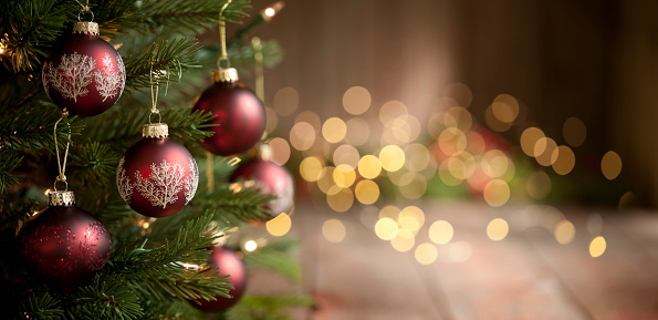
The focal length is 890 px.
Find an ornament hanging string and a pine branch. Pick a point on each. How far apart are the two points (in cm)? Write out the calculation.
Ornament hanging string: pixel (58, 152), depth ≈ 63.4 cm
Pine branch: pixel (173, 266), depth ≈ 66.1 cm
Offset in the image plane ≈ 11.4 cm
Depth offset = 66.1 − 63.4 = 2.7 cm
Distance = √(offset in the image plane² + depth offset²) = √(11.4² + 2.7²) = 11.7 cm
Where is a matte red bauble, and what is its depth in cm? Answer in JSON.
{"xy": [64, 241], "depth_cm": 62.7}
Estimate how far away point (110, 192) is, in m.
0.74
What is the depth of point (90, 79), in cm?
63.1
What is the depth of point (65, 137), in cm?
64.0
